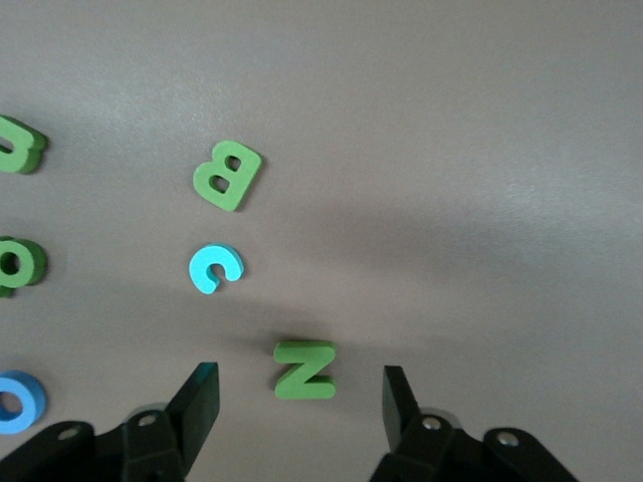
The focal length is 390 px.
Prompt: Which is nearest the camera out of the point at (x=540, y=366) and the point at (x=24, y=164)? Reply in plain English.
Response: From the camera's viewpoint, the closer of the point at (x=540, y=366) and the point at (x=24, y=164) is the point at (x=24, y=164).

Prompt: Along the viewing direction, how far away is the point at (x=352, y=415)? Reply in plain English.
Response: The point at (x=352, y=415) appears at a camera distance of 21.4cm.

Prompt: Is the camera more than 50cm away from the point at (x=41, y=238)?
Response: Nope

Prompt: How long would a straight line from the point at (x=41, y=238) to the point at (x=540, y=366) be? Reply in plain English.
Response: As the crow flies, the point at (x=41, y=238) to the point at (x=540, y=366) is 27.1cm.

Prompt: What distance is the point at (x=599, y=239) from the camera at? Reply in plain English.
Response: The distance between the lens and the point at (x=599, y=239) is 20.1cm.

Prompt: i need the depth for the point at (x=268, y=349)
Reply in plain English.
Response: Looking through the camera, the point at (x=268, y=349) is about 20.7cm away.

